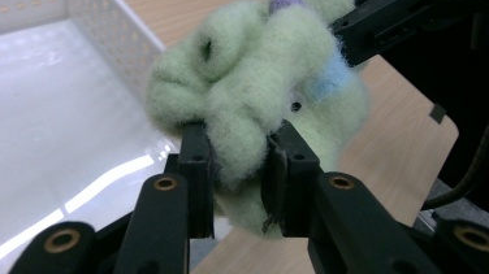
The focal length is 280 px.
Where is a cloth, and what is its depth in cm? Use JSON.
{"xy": [250, 92], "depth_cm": 8.2}
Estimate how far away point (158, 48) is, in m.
0.224
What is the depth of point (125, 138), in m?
0.259
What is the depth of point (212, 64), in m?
0.089
